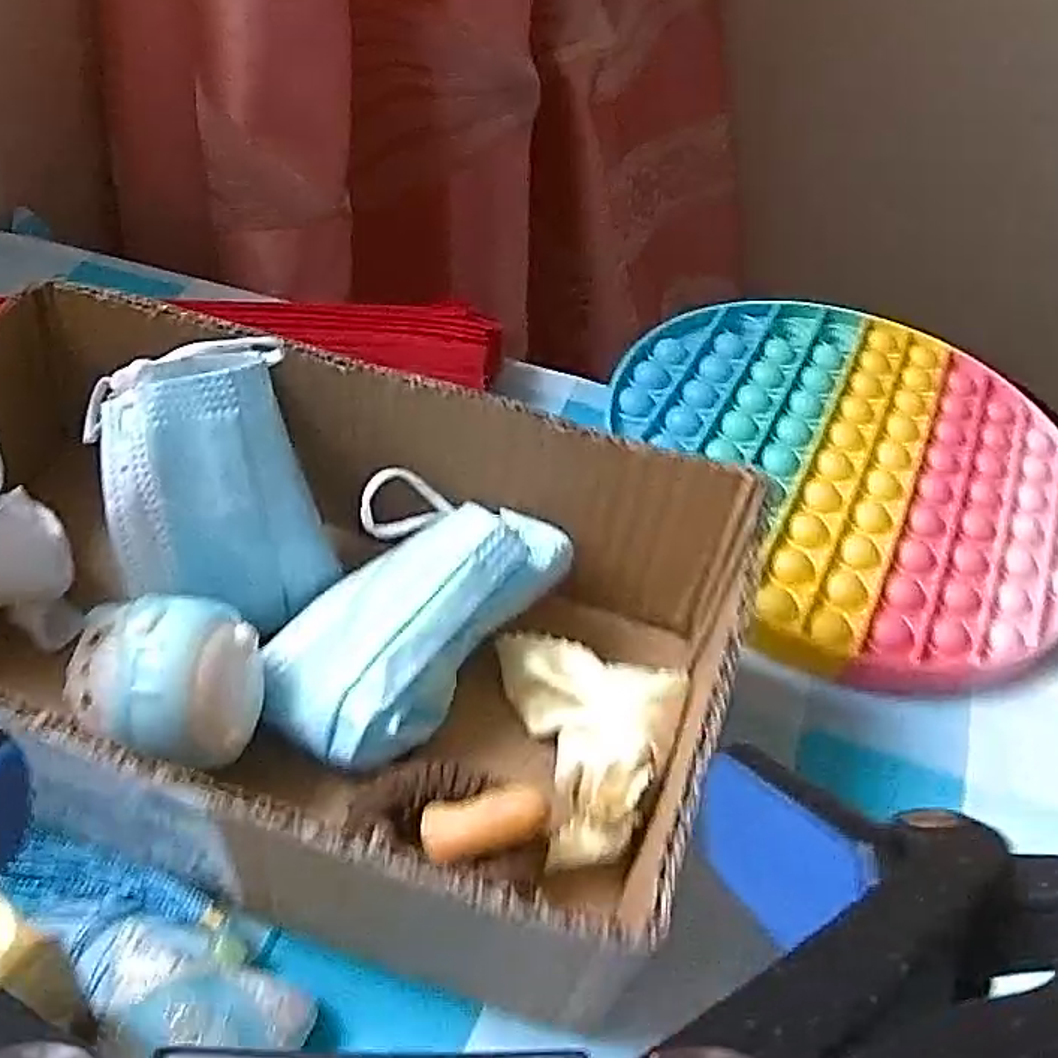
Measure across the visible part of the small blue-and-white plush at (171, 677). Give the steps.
True size: about 4.8 cm
Edge pixels: (73, 657), (264, 697)
Size in pixels = sqrt((264 - 73)^2 + (697 - 657)^2) = 195 px
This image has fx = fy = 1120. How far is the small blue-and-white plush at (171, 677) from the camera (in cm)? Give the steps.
Distance from the camera = focal length * true size / size in pixels = 1120 * 4.8 / 195 = 27.6 cm
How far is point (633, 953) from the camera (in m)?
0.198
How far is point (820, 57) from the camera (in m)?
0.900
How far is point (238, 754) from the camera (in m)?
0.273
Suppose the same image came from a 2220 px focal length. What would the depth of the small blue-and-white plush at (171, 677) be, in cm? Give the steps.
Distance from the camera = focal length * true size / size in pixels = 2220 * 4.8 / 195 = 54.6 cm
